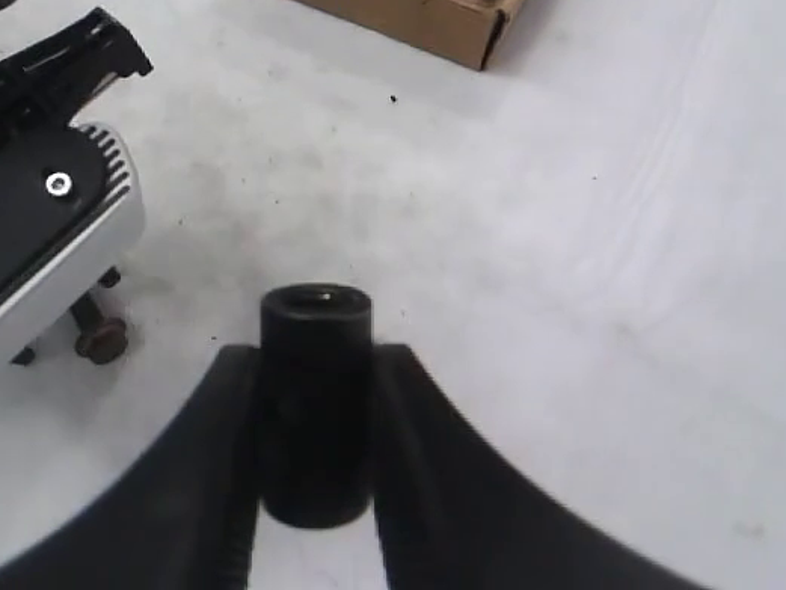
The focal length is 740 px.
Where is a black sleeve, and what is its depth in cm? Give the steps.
Location: (311, 399)
Endpoints: (307, 528), (318, 283)
Apparent size = sqrt((318 - 307)^2 + (528 - 283)^2) = 245 px
Real size ≈ 3.6 cm
Depth = focal length * real size / apparent size = 740 * 3.6 / 245 = 10.9 cm
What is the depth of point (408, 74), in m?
0.367
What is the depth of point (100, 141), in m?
0.172
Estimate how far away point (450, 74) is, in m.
0.368
